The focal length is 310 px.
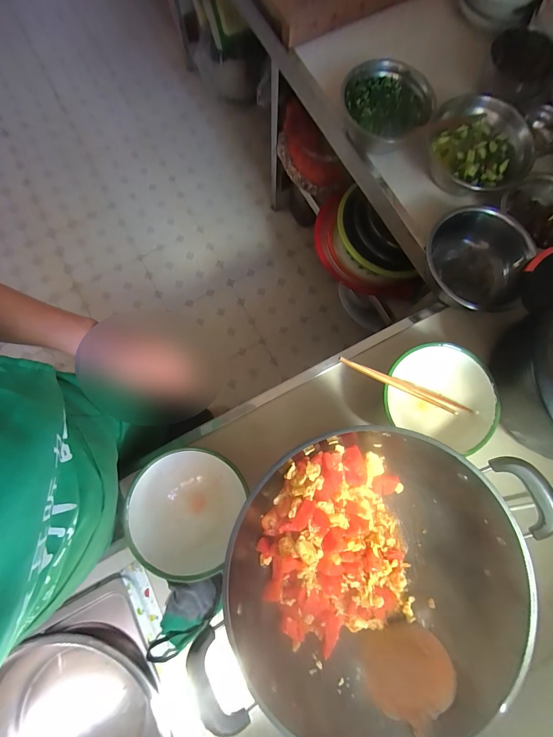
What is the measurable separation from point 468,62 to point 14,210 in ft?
5.800

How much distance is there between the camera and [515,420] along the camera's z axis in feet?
1.735

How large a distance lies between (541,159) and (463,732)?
1001 millimetres

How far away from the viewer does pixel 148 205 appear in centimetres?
147.6

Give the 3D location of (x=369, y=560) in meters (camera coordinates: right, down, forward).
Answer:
(0.130, 0.268, 0.428)

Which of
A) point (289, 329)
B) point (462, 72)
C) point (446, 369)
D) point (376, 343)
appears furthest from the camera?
point (289, 329)

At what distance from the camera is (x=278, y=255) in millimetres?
1452

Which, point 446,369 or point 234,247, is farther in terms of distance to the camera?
point 234,247

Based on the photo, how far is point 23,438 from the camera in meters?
0.170

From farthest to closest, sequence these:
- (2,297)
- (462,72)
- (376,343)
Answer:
(462,72), (376,343), (2,297)

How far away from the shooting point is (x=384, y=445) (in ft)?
1.405

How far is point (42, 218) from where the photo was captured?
1.384m

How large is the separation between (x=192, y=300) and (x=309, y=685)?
1275 millimetres

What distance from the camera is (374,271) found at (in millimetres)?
971

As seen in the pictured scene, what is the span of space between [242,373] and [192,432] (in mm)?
755

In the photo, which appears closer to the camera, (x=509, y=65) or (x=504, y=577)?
(x=504, y=577)

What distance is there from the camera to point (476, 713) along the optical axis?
332 millimetres

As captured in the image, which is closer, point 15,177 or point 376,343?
point 376,343

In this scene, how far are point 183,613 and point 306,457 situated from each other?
33.5cm

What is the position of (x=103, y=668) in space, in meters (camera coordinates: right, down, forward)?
(-0.315, 0.546, 0.558)

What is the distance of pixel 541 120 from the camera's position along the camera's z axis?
0.657 metres

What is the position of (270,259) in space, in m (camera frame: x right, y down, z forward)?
(-0.027, -0.513, 1.446)

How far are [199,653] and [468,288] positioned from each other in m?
0.733
